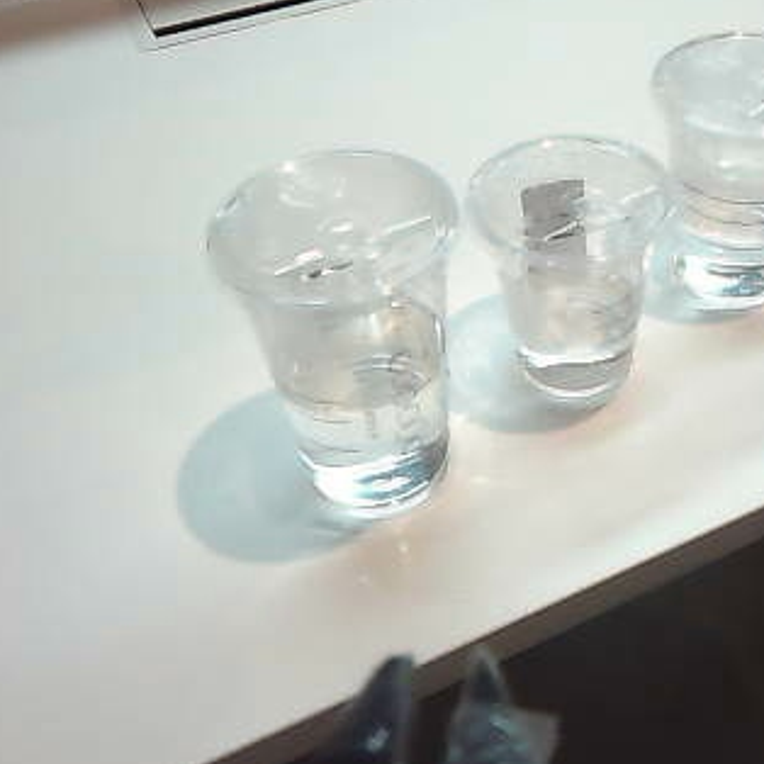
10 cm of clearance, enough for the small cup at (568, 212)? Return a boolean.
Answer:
true
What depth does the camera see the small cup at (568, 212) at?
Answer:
49.4 cm
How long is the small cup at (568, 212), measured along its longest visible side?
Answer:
11.8 cm
